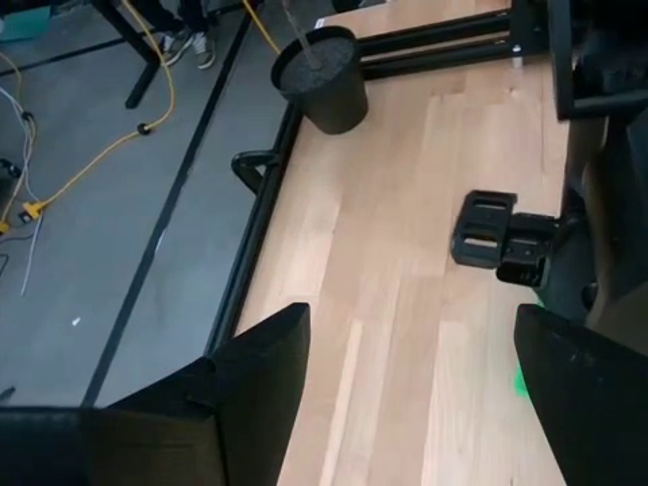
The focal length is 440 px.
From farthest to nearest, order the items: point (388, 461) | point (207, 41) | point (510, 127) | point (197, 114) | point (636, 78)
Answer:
point (207, 41) > point (197, 114) > point (510, 127) > point (388, 461) > point (636, 78)

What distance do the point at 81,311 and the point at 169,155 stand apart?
880 mm

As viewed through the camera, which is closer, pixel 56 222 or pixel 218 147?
pixel 218 147

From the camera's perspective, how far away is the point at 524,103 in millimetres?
512

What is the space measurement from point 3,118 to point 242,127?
2.40 meters

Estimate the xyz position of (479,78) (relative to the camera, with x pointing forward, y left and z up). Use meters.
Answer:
(0.561, -0.206, 0.216)

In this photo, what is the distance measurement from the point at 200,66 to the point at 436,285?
104.51 inches

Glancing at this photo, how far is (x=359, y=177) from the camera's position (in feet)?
1.85

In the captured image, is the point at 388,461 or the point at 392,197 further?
the point at 392,197

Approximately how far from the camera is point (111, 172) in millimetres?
2540

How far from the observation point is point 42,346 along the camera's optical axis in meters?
2.07

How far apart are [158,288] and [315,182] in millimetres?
1538

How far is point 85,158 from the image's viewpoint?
8.962 feet

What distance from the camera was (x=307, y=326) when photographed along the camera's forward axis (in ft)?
0.34

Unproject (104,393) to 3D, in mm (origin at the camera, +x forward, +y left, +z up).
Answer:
(1776, 856, -592)

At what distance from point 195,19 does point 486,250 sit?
2.96 m

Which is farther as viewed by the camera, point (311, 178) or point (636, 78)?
point (311, 178)

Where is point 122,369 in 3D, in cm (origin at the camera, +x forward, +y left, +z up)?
(179.4, 79.7, -50.3)

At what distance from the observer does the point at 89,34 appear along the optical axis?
3.68 m

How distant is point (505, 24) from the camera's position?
0.57 m

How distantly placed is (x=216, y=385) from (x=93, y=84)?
3682 millimetres

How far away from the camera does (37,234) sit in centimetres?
254.5

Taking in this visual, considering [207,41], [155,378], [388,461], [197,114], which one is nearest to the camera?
[388,461]
